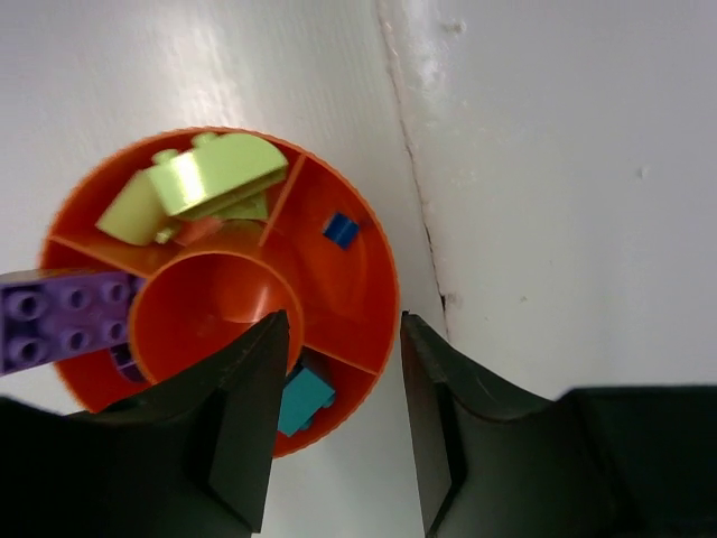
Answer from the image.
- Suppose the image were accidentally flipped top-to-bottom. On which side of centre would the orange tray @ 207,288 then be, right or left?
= left
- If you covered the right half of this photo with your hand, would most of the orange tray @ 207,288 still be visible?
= yes
